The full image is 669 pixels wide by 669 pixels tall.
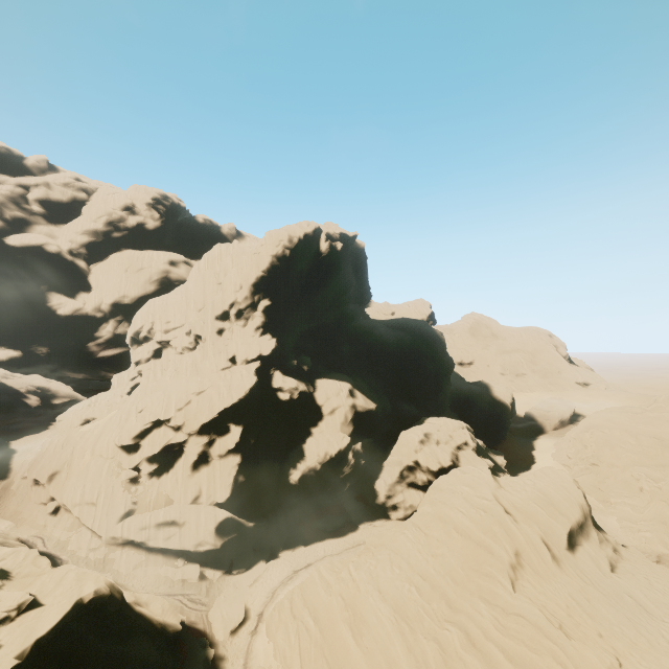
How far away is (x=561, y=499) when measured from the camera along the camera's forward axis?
2752 centimetres

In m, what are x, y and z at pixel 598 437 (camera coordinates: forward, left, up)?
(49.75, -39.26, -15.31)

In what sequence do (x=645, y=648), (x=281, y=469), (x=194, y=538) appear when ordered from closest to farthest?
(x=645, y=648) < (x=194, y=538) < (x=281, y=469)

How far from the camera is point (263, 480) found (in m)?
40.8

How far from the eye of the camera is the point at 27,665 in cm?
1559

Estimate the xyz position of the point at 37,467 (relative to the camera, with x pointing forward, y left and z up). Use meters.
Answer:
(41.50, 36.90, -16.54)

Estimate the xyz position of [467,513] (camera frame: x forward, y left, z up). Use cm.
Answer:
(2592, -1033, -1389)

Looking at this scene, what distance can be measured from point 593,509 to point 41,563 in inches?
2371

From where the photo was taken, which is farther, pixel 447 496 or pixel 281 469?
pixel 281 469

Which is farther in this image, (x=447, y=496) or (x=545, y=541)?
(x=447, y=496)

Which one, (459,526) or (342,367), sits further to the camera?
(342,367)

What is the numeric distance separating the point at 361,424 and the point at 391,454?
588 cm

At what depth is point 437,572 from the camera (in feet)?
75.8

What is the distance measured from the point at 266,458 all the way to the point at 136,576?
54.3ft

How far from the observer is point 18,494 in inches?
1624

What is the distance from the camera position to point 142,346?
62.4 metres

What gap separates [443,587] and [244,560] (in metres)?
24.5

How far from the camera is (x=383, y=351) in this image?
63406 mm

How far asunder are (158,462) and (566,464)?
6262cm

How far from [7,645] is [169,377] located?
130 feet

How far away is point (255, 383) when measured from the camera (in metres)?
43.7

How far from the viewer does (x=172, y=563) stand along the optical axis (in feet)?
115

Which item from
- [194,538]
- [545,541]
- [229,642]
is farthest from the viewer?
[194,538]
